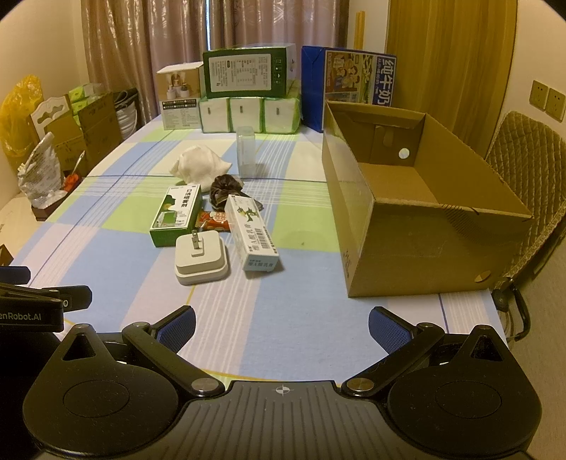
[request] What depth does the camera see point (408, 364) at, in millimeters? A rough figure will do. Just the number.
[reply] 64
[request] What depth does the camera see point (488, 296) at, in millimeters? A rough figure will do. Just the number.
[reply] 279
[request] What depth does the camera see point (252, 351) at, in millimeters? A rough figure will do. Just the number.
[reply] 246
[request] What depth does the camera see point (273, 299) at, in millimeters? A rough figure will do. Just the number.
[reply] 292
[request] What depth does the camera see point (168, 385) at, in millimeters? A rough figure will do. Just the number.
[reply] 53
[request] What depth does the camera see point (312, 220) at, in millimeters? A rough figure will do. Just the number.
[reply] 393
